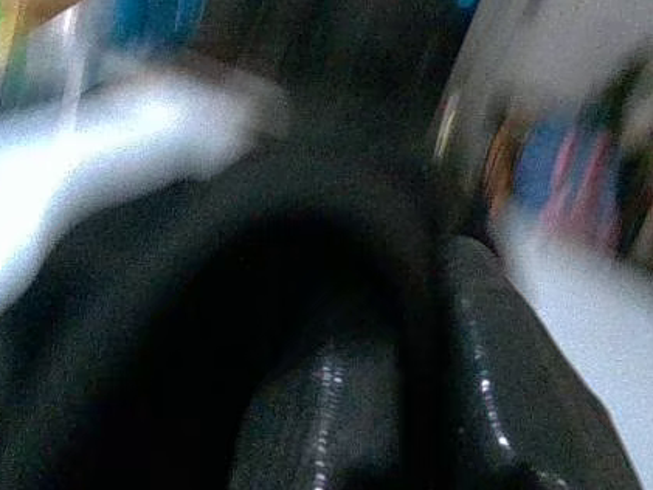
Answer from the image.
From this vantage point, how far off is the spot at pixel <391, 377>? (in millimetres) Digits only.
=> 62
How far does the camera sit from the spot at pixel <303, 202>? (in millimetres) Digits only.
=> 71
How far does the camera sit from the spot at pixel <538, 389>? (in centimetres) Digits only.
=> 6.1
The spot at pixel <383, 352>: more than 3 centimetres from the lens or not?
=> yes
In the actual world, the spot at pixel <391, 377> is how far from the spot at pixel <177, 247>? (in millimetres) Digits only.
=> 28
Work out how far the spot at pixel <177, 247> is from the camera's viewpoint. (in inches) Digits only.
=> 2.8
